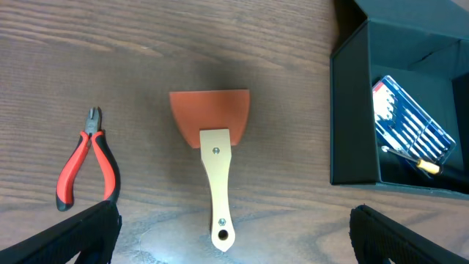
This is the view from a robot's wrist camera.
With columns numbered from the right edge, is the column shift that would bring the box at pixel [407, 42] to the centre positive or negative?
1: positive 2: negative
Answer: 1
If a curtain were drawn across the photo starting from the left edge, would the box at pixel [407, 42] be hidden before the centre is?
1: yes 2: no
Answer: 2
